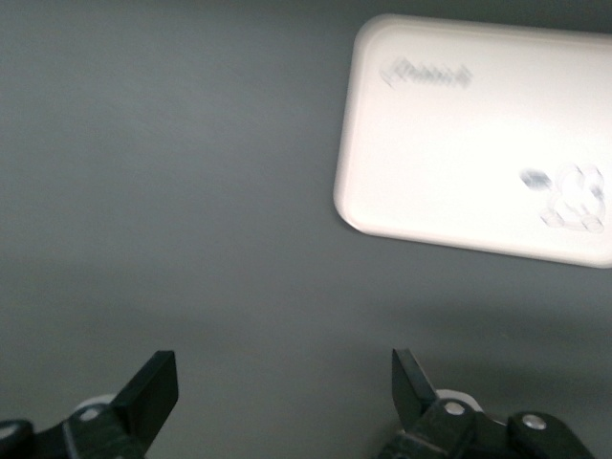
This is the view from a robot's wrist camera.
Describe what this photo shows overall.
A plain grey surface fills most of the view, with a pale object with rounded corners at the upper right, partly cut off by the frame. The pale object carries some faint, blurry writing and a small cartoon-like drawing. Two black gripper fingers reach in from the bottom edge.
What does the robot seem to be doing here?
Possibly approaching an object to grasp it
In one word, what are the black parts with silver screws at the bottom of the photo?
Gripper
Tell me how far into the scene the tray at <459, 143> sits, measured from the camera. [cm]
I'd estimate 39.3 centimeters.
